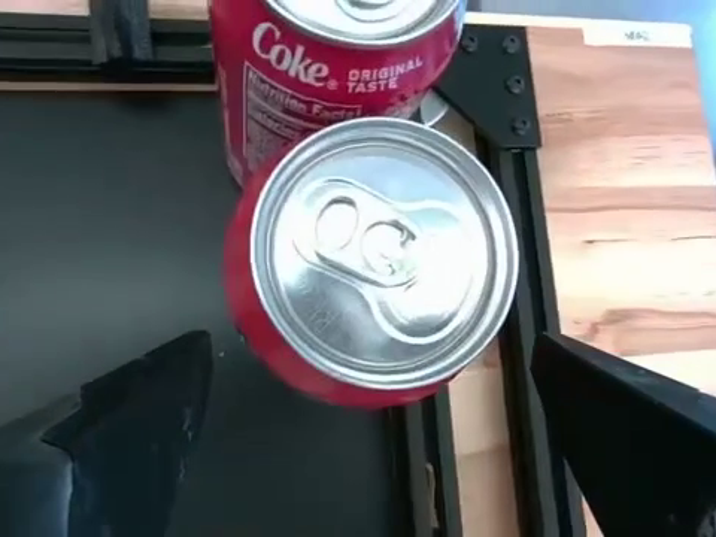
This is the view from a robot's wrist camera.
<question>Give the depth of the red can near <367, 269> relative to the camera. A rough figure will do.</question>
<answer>10cm</answer>
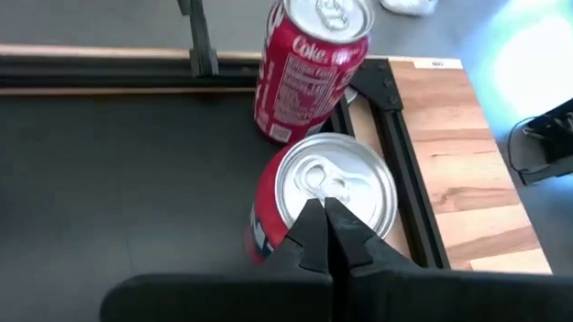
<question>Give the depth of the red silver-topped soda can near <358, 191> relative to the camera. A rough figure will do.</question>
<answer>13cm</answer>
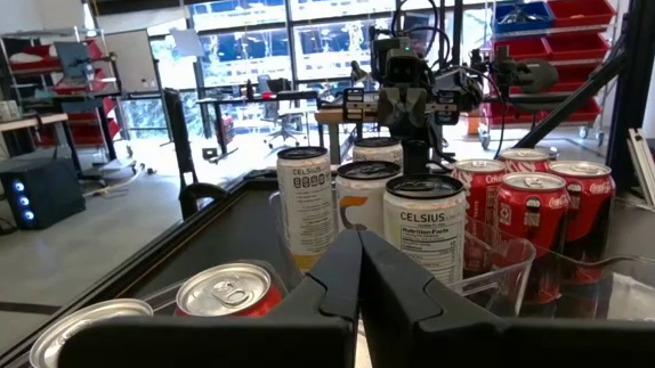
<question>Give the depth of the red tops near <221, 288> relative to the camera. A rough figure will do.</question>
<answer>24cm</answer>
